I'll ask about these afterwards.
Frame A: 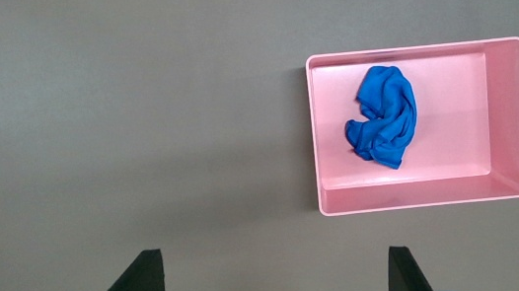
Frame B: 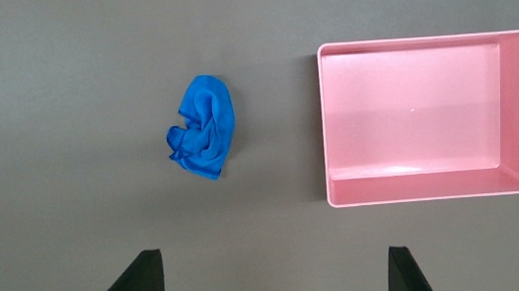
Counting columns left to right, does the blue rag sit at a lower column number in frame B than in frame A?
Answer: Yes.
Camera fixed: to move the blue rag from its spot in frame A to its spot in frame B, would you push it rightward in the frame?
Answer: No.
